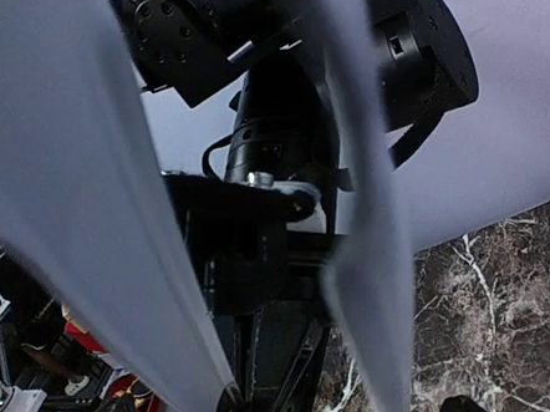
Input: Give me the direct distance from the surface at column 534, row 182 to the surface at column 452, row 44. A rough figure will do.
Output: 417 millimetres
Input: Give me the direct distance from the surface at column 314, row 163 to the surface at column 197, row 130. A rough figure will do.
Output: 417 millimetres
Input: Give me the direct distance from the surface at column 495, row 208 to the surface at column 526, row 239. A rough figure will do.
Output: 101 millimetres
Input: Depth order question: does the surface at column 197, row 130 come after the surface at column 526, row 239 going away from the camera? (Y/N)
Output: Y
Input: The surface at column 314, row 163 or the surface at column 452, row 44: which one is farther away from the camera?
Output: the surface at column 314, row 163
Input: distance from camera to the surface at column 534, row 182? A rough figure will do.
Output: 483 millimetres
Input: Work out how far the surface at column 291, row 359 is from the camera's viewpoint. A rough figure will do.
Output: 154 millimetres
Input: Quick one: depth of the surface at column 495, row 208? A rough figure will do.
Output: 521 millimetres
